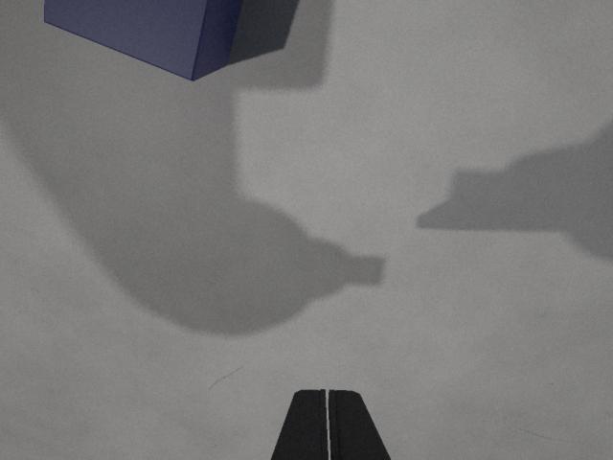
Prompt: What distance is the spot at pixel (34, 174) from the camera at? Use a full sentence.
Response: The spot at pixel (34, 174) is at a depth of 0.168 metres.

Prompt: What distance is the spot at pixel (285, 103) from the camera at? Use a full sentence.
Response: The spot at pixel (285, 103) is at a depth of 0.146 metres.

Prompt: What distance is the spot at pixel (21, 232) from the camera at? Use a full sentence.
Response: The spot at pixel (21, 232) is at a depth of 0.184 metres.

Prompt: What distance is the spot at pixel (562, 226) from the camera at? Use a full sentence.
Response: The spot at pixel (562, 226) is at a depth of 0.167 metres.

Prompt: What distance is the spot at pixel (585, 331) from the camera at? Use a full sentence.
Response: The spot at pixel (585, 331) is at a depth of 0.197 metres.

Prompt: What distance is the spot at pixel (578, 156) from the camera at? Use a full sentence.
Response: The spot at pixel (578, 156) is at a depth of 0.150 metres.

